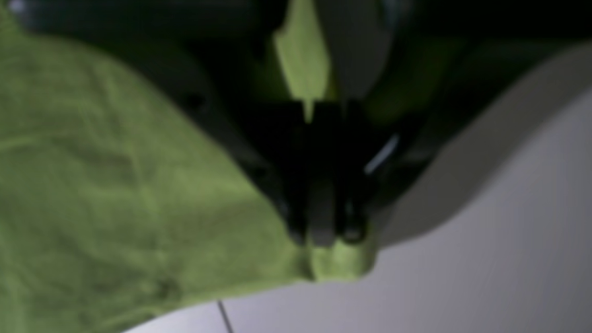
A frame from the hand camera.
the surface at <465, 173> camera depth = 0.122 metres
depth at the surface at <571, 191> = 0.111 metres
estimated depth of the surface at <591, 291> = 0.109 metres
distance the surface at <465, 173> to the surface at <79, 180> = 0.167 metres
